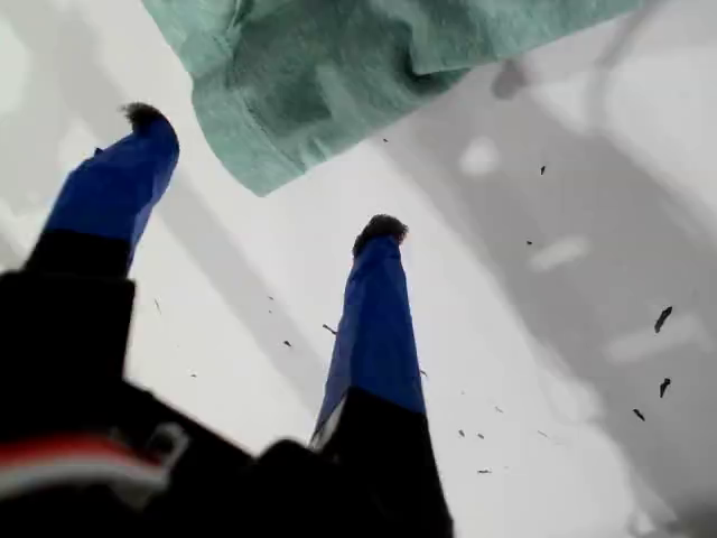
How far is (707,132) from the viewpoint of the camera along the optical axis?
0.131m

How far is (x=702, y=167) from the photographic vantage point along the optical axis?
135mm

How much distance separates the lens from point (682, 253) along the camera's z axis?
0.148 meters

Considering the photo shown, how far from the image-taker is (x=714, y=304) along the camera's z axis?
152 millimetres

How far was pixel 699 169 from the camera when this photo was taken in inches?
5.34

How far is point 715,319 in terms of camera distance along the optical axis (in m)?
0.155

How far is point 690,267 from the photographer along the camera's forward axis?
149mm
